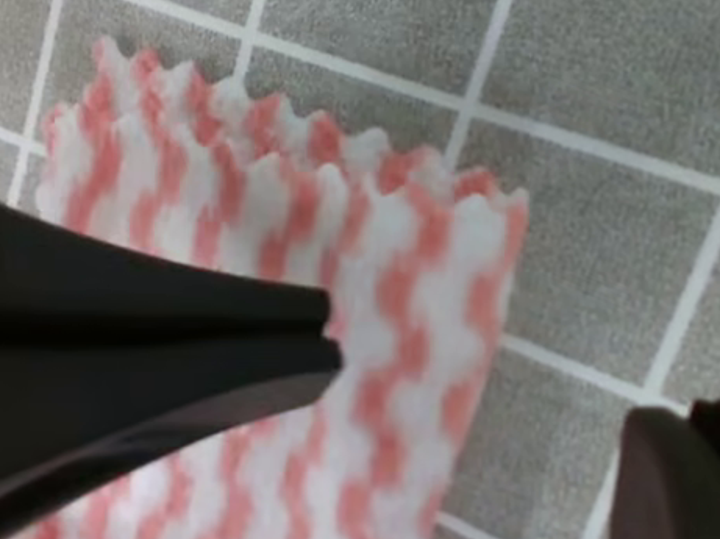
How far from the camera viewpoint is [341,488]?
188 millimetres

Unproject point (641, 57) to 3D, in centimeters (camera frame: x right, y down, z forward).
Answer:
(4.7, -3.6, 16.5)

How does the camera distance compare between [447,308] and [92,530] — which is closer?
[447,308]

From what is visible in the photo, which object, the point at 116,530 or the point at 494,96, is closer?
the point at 494,96

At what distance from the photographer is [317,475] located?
19.0cm

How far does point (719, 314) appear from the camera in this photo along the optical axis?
6.51 inches

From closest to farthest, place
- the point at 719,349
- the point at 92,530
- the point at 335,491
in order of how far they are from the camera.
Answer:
the point at 719,349, the point at 335,491, the point at 92,530

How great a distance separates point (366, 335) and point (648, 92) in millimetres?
66

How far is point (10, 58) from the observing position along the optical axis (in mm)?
210

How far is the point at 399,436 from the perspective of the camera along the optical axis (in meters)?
0.183

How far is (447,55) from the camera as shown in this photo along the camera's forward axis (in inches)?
6.93

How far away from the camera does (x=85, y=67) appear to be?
0.665 ft

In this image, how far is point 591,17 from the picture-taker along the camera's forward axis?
167 millimetres

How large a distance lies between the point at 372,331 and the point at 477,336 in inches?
0.79

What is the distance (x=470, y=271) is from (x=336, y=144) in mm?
36

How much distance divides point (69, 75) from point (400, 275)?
0.086 meters

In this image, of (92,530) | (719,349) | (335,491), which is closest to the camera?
(719,349)

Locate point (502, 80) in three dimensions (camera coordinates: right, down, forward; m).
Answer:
(0.025, -0.034, 0.173)

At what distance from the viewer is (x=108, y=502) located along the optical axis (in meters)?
0.208

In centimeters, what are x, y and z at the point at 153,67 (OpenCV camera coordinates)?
(-4.3, -4.2, 19.6)

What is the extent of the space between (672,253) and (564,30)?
4.3 centimetres

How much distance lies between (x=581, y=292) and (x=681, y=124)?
0.033 m

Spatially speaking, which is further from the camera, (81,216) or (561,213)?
(81,216)
